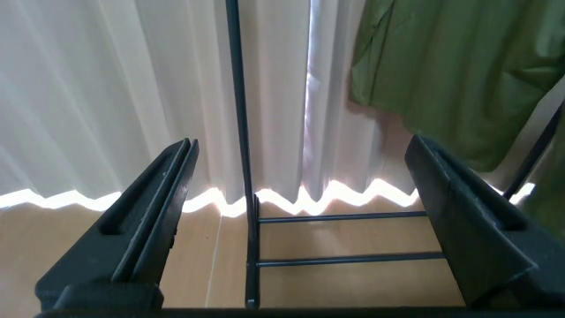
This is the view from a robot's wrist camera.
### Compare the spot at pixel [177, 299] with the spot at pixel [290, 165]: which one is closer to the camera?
The spot at pixel [177, 299]

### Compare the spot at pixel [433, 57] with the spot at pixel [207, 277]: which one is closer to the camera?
The spot at pixel [433, 57]

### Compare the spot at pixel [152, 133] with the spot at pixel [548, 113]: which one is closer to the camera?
The spot at pixel [548, 113]

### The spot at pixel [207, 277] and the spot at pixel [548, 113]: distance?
Approx. 100cm

